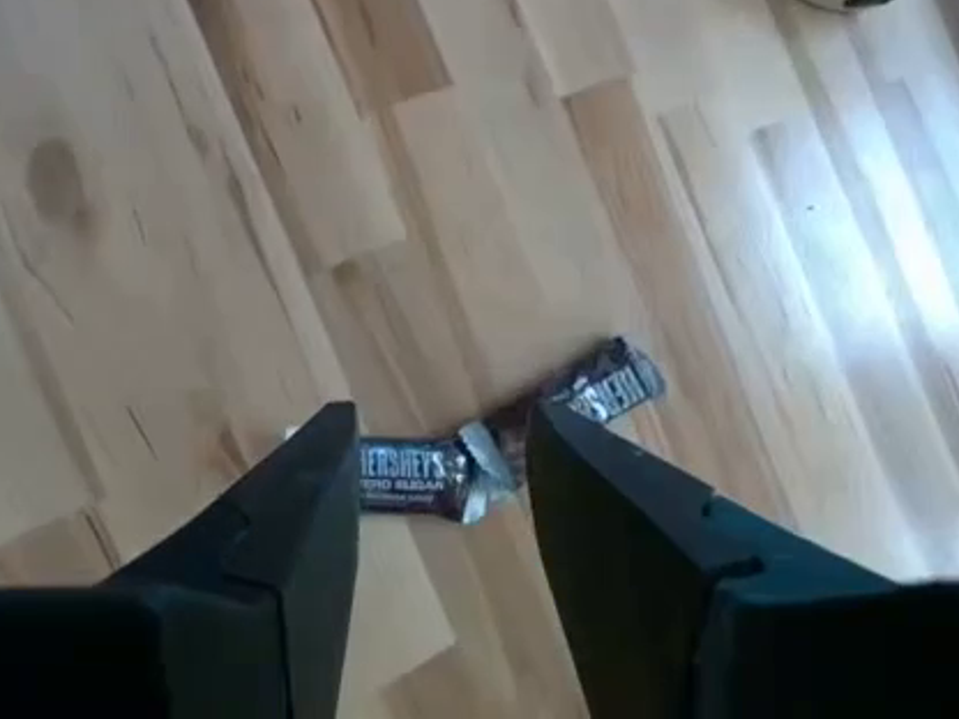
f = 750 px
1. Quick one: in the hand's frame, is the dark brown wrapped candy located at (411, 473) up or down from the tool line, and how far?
Down by 0.092 m.
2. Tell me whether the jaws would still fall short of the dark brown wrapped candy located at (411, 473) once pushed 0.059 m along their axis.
Yes.
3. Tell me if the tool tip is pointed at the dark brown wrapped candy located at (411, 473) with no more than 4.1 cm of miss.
No.
